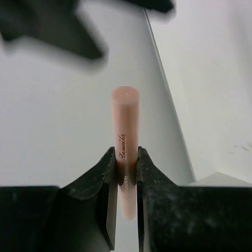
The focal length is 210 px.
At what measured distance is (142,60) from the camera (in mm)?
617

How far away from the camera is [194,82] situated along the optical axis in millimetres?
443

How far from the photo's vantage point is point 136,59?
614 millimetres

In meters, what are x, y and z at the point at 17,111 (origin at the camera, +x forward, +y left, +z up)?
(0.545, 0.279, 0.037)

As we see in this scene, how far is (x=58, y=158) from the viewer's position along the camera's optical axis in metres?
0.565

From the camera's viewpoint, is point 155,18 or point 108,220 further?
point 155,18

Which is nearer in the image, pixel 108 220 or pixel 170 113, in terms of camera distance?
pixel 108 220

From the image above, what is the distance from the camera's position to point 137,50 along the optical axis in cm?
61.5

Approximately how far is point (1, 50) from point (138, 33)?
37.1cm

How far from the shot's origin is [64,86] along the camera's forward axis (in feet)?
1.876

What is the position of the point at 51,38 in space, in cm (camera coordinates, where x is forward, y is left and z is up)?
(11.3, 4.0, 4.7)

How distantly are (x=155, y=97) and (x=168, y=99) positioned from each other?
0.139 ft

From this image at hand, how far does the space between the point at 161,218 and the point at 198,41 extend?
0.426 meters

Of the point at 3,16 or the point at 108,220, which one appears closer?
the point at 108,220

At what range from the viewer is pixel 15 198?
35 millimetres

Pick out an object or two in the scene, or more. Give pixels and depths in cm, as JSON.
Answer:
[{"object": "pink stick", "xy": [125, 126], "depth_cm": 9.7}]

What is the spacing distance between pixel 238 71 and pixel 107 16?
0.427m

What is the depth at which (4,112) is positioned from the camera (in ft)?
1.762
